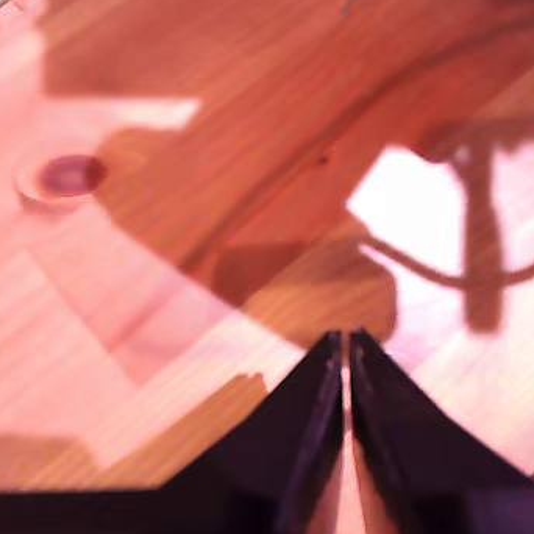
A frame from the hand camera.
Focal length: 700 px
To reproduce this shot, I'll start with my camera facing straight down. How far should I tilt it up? ~6°
